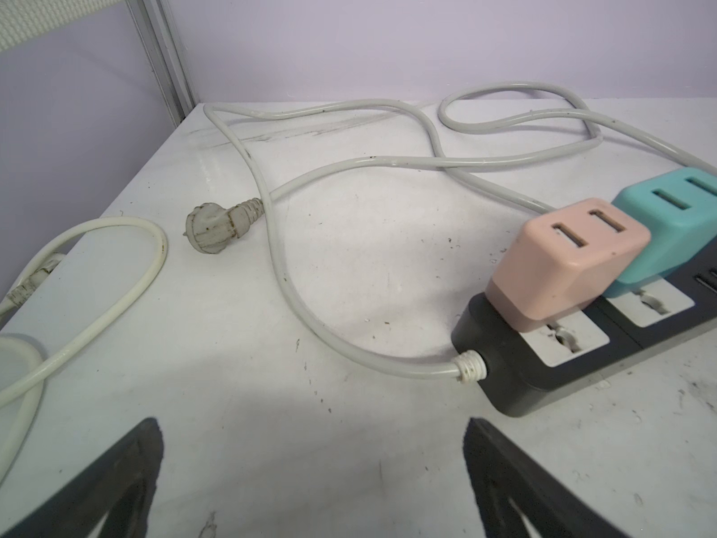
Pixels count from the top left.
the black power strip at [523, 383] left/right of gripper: right
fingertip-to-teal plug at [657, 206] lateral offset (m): 0.135 to the right
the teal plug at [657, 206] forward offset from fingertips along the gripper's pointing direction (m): 0.052
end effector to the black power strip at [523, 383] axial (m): 0.030
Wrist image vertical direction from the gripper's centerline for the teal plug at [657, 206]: up
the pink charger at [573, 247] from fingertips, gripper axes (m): 0.094 to the right; 0.044 up; 0.037 forward
